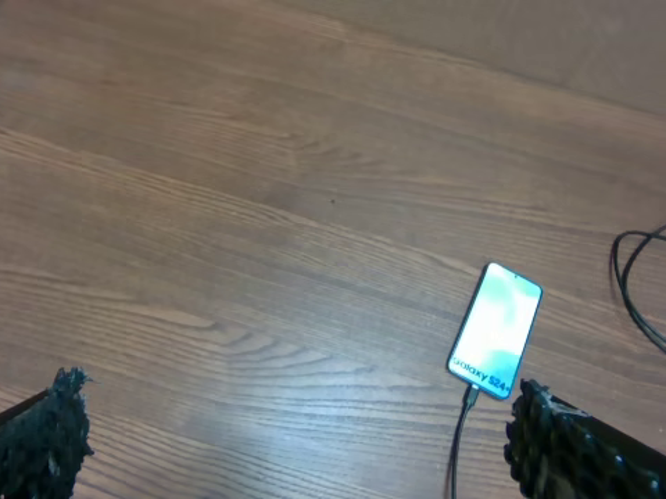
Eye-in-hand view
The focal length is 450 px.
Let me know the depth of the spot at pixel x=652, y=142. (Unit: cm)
75.1 centimeters.
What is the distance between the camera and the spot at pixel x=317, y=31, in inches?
28.5 inches.
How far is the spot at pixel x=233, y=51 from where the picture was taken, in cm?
67.4 centimeters.
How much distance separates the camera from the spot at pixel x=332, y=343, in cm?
51.2 centimeters.
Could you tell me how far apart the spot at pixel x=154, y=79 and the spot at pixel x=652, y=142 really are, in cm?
78.0 centimeters.
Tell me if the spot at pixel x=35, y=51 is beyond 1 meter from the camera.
No.
